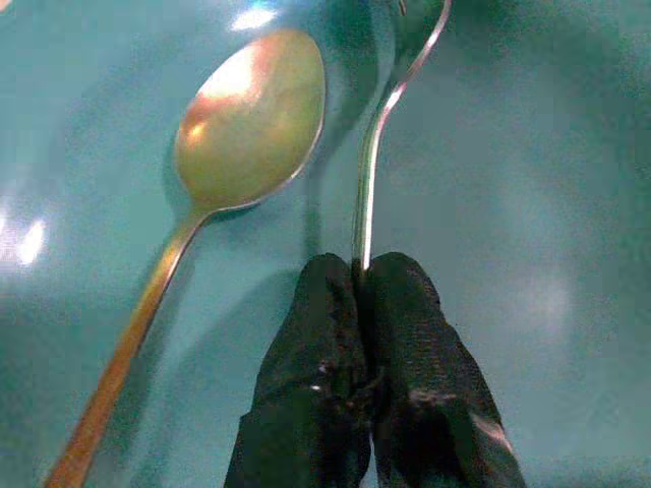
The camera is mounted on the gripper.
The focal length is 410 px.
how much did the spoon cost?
can't tell from a photo
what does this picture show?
a black gripper is closed around a thin silver utensil that looks like a fork, with a gold-coloured spoon lying beside it on a teal surface.
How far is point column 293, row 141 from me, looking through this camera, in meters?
approximately 0.113m
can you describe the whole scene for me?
two black gripper fingers are pinching the handle of a shiny metal utensil that seems to be a fork. a gold-coloured spoon lies to the left of it. both are on a smooth teal surface with a few bright reflections.
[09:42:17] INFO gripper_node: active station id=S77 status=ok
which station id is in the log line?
the station id is S77.
